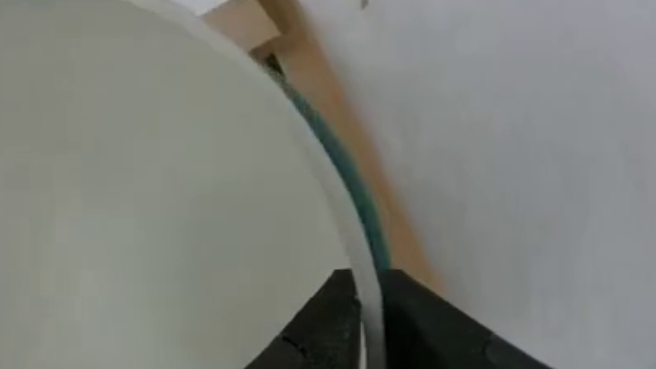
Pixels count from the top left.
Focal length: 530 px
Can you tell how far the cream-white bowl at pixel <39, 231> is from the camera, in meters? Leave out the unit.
0.136
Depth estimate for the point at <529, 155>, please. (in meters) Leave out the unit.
0.191
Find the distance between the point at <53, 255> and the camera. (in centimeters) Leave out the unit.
13.7
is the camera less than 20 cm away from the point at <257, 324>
Yes.
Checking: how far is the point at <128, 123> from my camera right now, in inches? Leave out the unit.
5.0
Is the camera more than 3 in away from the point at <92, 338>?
Yes.
